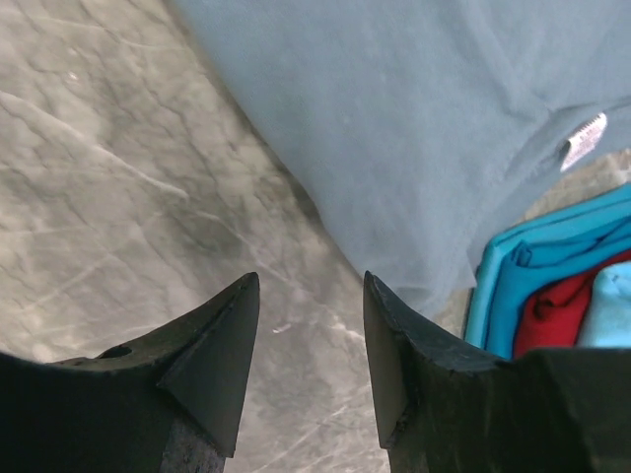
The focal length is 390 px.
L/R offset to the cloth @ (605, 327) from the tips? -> right 142 millimetres
